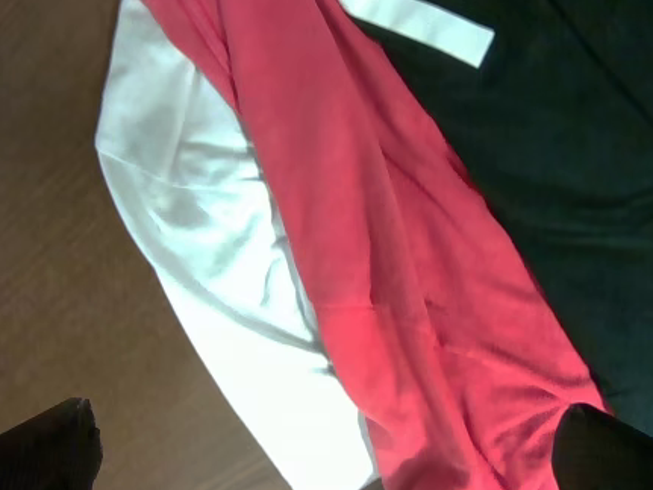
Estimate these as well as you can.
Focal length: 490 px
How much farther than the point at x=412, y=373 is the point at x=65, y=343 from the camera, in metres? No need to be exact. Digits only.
0.04

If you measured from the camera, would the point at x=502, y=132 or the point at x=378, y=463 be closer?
point at x=502, y=132

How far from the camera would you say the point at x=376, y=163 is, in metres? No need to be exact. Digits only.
0.21

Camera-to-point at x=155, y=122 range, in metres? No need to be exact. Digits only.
0.23

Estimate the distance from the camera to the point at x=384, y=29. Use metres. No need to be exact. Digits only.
0.21

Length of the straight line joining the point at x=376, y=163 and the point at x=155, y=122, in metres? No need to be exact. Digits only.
0.11

